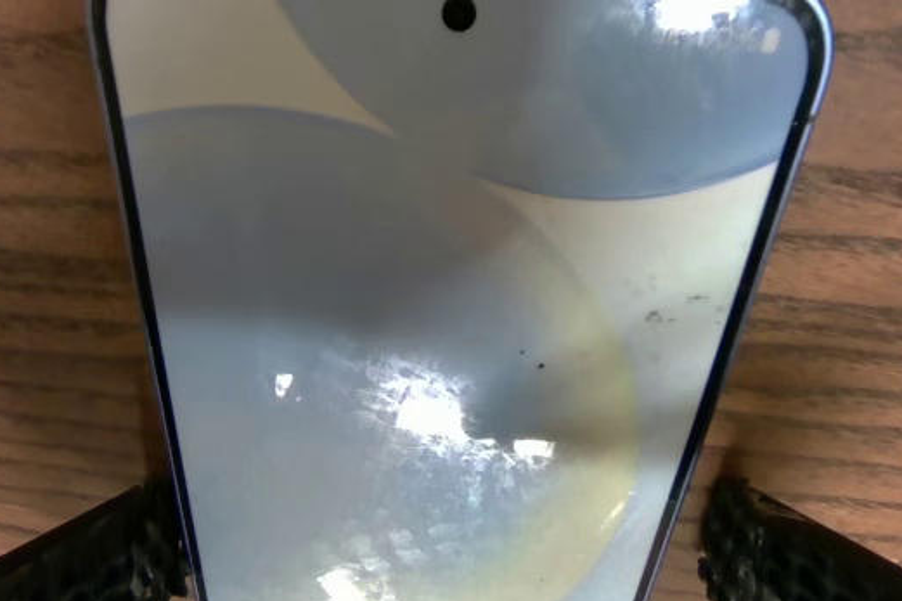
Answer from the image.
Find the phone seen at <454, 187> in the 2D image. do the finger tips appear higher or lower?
lower
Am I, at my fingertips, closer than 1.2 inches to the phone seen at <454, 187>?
nope
